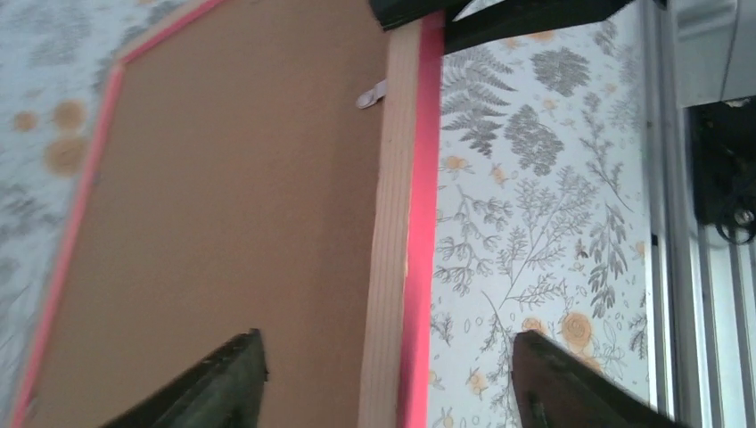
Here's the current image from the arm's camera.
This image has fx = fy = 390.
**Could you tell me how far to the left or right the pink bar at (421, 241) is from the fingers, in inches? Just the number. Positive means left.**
-0.5

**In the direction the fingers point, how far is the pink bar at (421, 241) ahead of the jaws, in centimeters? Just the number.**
4.8

